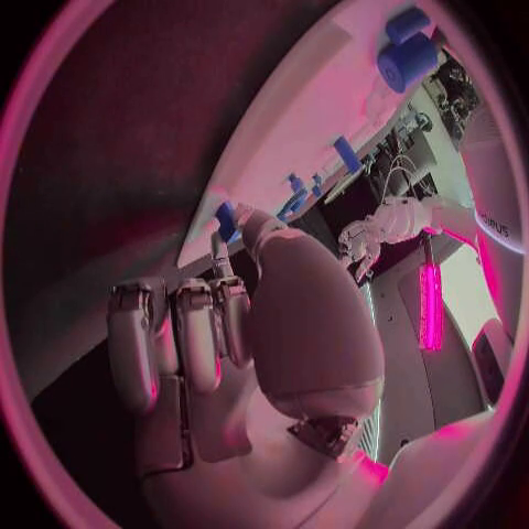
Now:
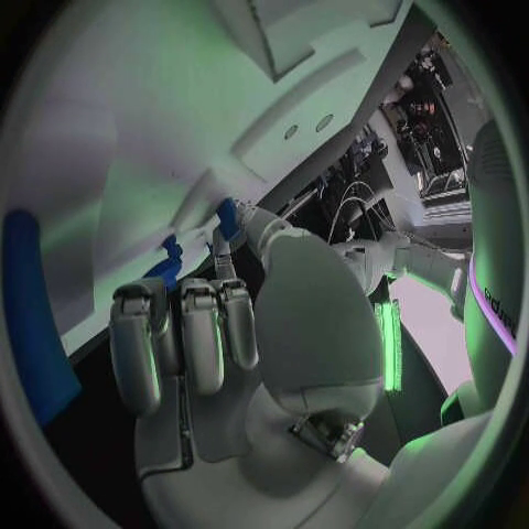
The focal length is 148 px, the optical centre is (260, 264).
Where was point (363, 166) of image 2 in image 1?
[407, 142]
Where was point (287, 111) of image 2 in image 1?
[368, 126]
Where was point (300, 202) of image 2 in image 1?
[349, 178]
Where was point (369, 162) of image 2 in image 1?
[413, 137]
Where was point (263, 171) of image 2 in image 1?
[353, 148]
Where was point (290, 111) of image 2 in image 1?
[369, 126]
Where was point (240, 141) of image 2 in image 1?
[353, 136]
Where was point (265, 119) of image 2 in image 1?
[361, 129]
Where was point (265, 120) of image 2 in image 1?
[361, 129]
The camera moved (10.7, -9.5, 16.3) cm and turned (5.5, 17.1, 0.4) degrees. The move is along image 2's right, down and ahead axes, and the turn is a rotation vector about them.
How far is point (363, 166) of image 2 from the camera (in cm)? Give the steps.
Match in image 1: (407, 142)
Lens distortion: too large to triangulate
Depth ≈ 106.8 cm
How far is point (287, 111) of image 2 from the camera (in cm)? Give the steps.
Match in image 1: (368, 126)
Lens distortion: too large to triangulate
Depth ≈ 7.3 cm
